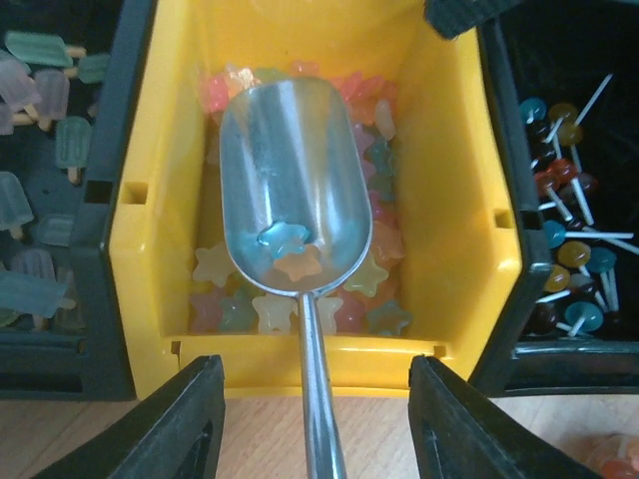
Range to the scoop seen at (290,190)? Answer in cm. around 16.3 cm
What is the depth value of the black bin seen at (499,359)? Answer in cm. around 14.4 cm
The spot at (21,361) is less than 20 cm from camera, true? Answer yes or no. yes
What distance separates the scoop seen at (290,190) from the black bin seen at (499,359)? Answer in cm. around 10.4 cm
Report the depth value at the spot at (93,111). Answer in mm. around 196 mm
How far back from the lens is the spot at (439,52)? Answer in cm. around 16.4 cm
